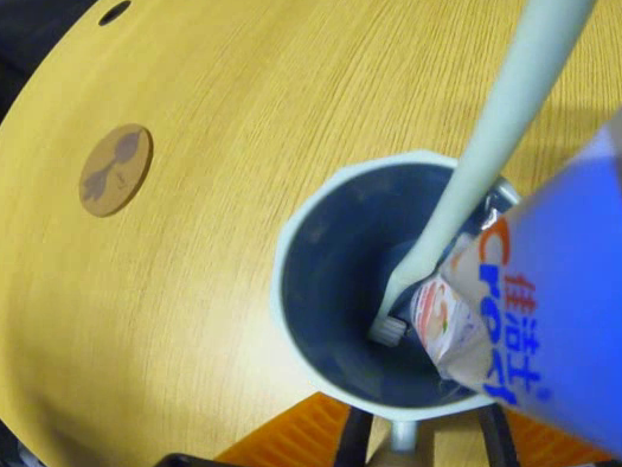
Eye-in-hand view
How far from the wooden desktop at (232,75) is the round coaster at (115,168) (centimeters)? Around 12.8 cm.
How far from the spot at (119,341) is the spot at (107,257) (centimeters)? Around 7.0 cm.
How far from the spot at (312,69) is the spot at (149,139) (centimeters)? Around 14.4 cm.
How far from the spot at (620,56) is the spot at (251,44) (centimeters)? Around 29.5 cm.
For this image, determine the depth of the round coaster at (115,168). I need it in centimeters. I'd estimate 28.4 cm.
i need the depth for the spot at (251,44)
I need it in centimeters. Its depth is about 28.2 cm.
